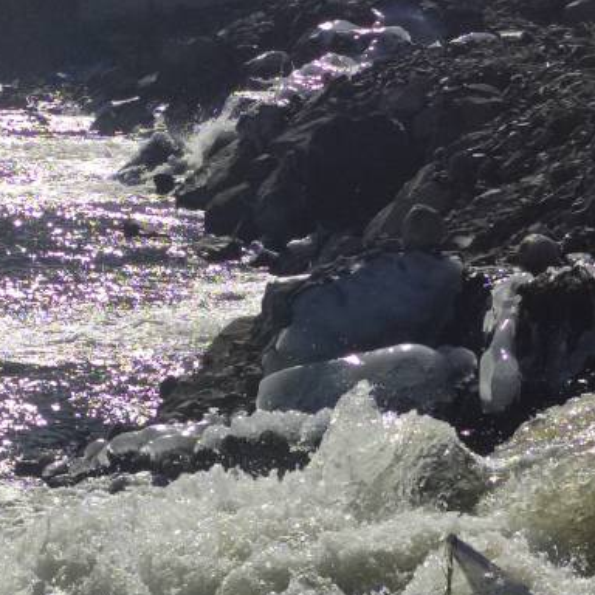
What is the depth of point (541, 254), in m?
10.672
